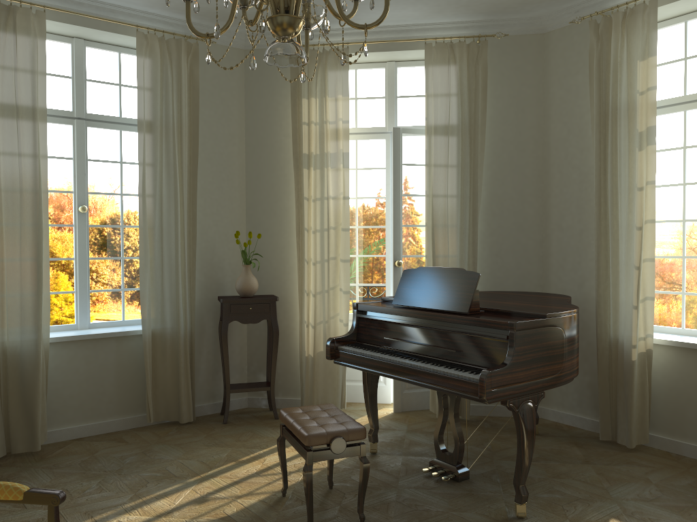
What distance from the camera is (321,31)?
1.72 meters

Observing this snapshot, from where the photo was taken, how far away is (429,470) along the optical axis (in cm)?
415

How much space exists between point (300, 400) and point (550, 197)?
301 cm

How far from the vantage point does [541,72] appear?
545 cm

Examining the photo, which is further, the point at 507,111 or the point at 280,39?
the point at 507,111

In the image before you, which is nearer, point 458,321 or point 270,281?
point 458,321

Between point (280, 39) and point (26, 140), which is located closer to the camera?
point (280, 39)

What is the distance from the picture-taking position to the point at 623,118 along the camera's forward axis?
4681mm

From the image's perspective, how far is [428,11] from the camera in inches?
205

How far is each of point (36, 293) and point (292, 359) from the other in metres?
2.34

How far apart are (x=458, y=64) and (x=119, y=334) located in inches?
149

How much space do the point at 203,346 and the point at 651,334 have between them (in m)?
3.82

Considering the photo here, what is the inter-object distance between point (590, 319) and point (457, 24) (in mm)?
2867

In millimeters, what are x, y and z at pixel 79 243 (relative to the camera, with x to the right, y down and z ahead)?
(-2340, -151, 5259)

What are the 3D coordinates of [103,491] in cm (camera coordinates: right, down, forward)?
(-159, 150, 391)

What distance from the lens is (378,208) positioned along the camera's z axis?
6017mm

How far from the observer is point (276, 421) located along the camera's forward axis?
5.46 metres

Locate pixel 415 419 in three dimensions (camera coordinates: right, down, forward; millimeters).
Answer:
(611, 1442, 5500)

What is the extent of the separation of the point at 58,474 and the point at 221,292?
6.94ft

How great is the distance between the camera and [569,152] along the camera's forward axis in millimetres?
5252

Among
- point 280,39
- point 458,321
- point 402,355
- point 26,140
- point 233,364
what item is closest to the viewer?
point 280,39

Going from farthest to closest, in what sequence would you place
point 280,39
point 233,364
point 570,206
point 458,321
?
point 233,364
point 570,206
point 458,321
point 280,39

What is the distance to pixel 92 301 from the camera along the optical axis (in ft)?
17.6
